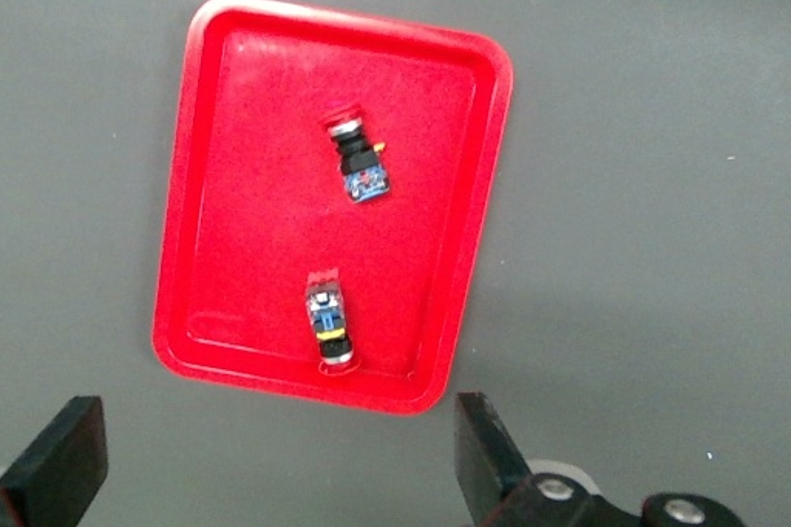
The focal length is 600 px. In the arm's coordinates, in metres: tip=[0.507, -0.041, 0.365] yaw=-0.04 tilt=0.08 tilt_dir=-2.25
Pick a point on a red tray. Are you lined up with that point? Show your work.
Red tray: pixel (261, 215)
Where the gripper would land: (328, 214)
Error right in the picture ≈ -0.060 m
Error up in the picture ≈ 0.000 m
Picture right, in the arm's axes = (cos(yaw), sin(yaw)) = (cos(-0.04), sin(-0.04)) = (0.999, -0.040)
Picture up, in the arm's axes = (-sin(yaw), cos(yaw)) = (0.040, 0.999)
Move = error right · picture right + error up · picture up = -0.060 · (0.999, -0.040) + 0.000 · (0.040, 0.999) = (-0.060, 0.002) m
New position = tip + move = (0.507, -0.041) + (-0.060, 0.002) = (0.447, -0.039) m
Length of the move = √((-0.060)² + 0.002²) = 0.060 m
Lined up (within 0.02 m)? 0.060 ≥ 0.02, so no
